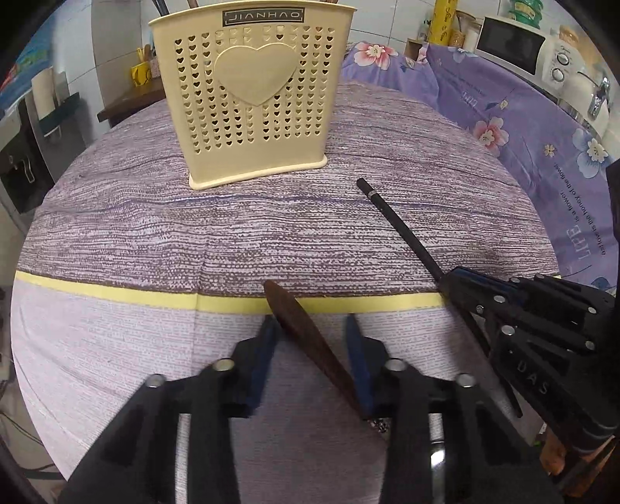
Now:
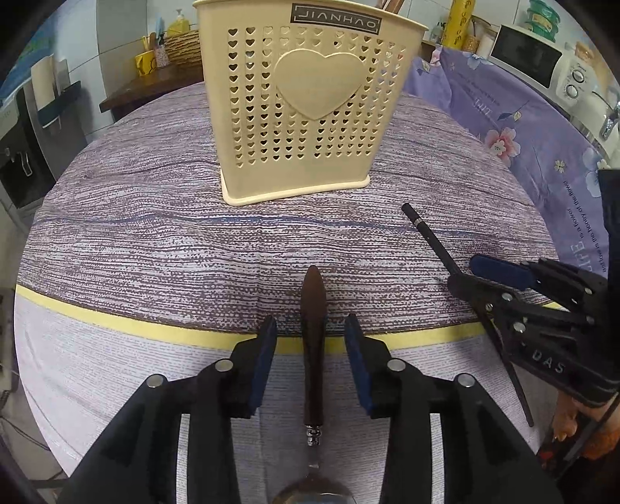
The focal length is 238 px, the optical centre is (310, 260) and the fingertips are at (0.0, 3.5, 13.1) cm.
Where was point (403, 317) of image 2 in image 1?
[346, 282]
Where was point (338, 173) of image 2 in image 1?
[291, 154]
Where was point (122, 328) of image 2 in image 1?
[95, 294]
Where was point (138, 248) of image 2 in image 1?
[115, 229]
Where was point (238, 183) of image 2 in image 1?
[199, 169]
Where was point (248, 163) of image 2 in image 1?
[205, 150]
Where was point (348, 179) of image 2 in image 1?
[302, 161]
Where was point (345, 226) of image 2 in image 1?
[294, 201]
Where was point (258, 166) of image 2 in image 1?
[214, 152]
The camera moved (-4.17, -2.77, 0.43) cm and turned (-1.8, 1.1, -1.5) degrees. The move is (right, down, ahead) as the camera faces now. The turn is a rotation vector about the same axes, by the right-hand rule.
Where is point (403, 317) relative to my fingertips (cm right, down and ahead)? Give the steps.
Match in image 1: (346, 282)
Lens distortion: too large to triangulate
Depth by eye ~ 14.5 cm
Right of the camera ~ 6.1 cm
Down from the camera ~ 3.8 cm
From the fingertips = (right, down, depth) - fingertips = (6.1, 3.8, 14.5) - (0.0, 3.5, 13.1) = (6.1, 0.3, 1.4) cm
Between the fingers? no
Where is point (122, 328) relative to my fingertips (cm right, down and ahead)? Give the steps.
Match in image 1: (95, 294)
Lens distortion: too large to triangulate
Depth by eye ~ 11.6 cm
Right of the camera ~ -12.5 cm
Down from the camera ~ 4.6 cm
From the fingertips = (right, down, depth) - fingertips = (-12.5, 4.6, 11.6) - (0.0, 3.5, 13.1) = (-12.5, 1.1, -1.5) cm
Between the fingers? no
